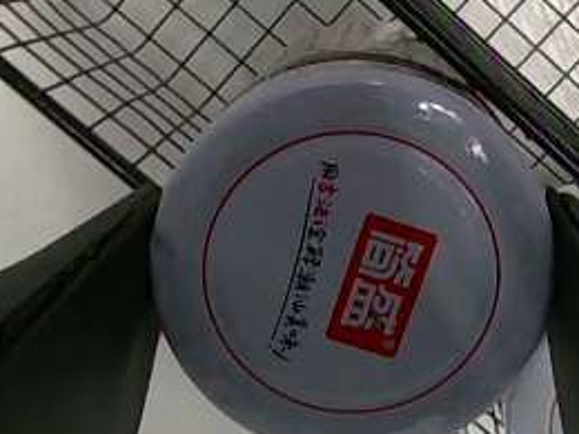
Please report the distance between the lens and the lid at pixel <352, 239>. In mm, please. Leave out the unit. 127
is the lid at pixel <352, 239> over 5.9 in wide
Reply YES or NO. NO
